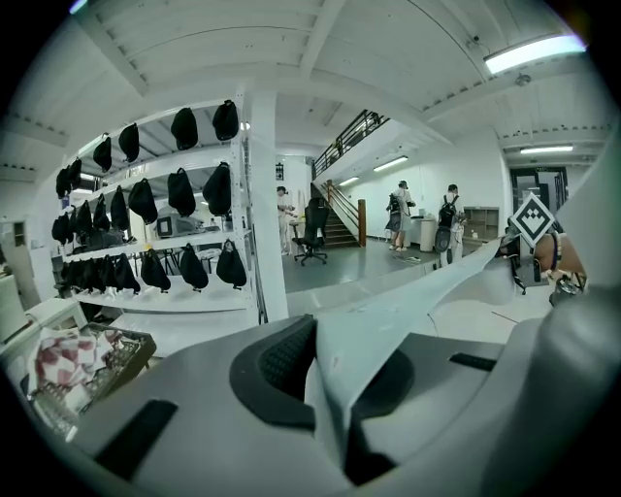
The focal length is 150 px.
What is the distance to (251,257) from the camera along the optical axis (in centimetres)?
130.4

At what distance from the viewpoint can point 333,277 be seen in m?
1.933

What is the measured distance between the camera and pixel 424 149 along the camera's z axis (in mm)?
2675

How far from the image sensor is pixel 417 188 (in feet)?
10.318

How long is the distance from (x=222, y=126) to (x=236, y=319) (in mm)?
1548

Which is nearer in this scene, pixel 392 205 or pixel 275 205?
pixel 275 205

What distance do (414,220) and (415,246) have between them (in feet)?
2.143

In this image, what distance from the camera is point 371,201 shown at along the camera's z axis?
487.3 cm

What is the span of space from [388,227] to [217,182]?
13.846 ft

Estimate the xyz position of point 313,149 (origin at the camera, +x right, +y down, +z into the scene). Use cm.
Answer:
(6.4, -455.2, 615.6)

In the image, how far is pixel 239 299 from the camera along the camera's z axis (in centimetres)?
82.6

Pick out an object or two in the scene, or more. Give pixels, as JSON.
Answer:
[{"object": "cloth", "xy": [407, 311]}]

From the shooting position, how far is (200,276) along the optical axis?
67.7cm

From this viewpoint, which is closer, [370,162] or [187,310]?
[187,310]

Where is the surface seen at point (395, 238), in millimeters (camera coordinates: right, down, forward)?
(1980, -182, 3237)

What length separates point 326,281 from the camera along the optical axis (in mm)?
1828

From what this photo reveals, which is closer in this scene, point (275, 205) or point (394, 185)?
point (275, 205)

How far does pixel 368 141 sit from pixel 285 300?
3771 millimetres
